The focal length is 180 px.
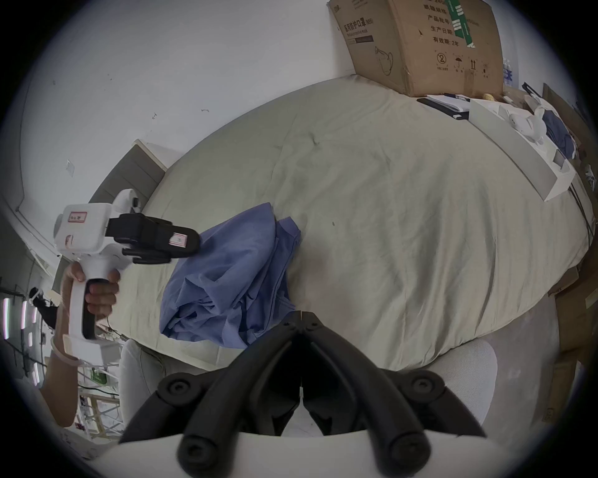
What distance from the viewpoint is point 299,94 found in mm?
673

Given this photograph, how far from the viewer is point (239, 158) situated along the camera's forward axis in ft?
1.525

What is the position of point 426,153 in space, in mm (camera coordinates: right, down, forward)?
(220, -149, 231)

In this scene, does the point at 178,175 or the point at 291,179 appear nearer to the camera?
the point at 291,179

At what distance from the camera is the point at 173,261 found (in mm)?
344

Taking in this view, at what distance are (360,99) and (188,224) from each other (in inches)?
24.65

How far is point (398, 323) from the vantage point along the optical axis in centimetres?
14.6

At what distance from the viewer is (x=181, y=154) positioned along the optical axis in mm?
1035

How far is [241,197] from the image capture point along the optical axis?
0.348m

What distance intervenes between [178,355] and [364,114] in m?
0.654

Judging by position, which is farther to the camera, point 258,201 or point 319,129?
point 319,129

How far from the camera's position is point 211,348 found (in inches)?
8.12

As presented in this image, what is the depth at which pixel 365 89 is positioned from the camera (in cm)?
47.3

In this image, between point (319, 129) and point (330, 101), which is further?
point (330, 101)

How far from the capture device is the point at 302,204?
0.272 m

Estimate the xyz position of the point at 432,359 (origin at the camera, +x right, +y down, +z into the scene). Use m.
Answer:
(0.129, 0.117, 0.113)

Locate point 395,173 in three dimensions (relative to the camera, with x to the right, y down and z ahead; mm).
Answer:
(149, -101, 235)

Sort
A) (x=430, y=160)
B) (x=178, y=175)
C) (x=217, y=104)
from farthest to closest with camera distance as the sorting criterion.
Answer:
(x=217, y=104), (x=178, y=175), (x=430, y=160)

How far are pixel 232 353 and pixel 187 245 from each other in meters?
0.151

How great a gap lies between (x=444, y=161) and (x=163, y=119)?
1.468 meters

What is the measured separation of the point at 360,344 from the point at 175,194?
746 mm

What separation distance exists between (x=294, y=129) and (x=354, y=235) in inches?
14.90

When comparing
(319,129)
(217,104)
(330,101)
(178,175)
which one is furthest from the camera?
(217,104)
